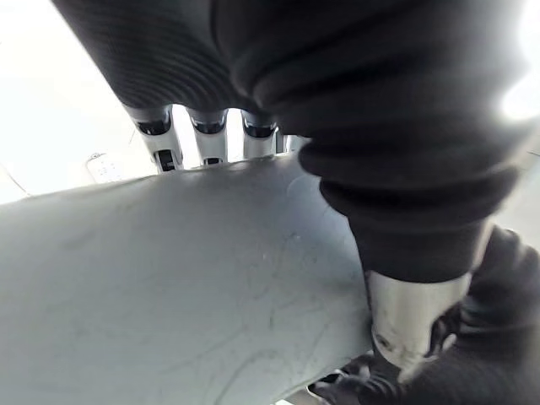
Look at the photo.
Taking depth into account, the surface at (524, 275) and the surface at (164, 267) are 10.8 centimeters apart.
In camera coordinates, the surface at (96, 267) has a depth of 7.0 centimeters.
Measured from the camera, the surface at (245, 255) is 8.1 centimeters away.
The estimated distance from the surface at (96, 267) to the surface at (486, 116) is 9.6 centimeters.
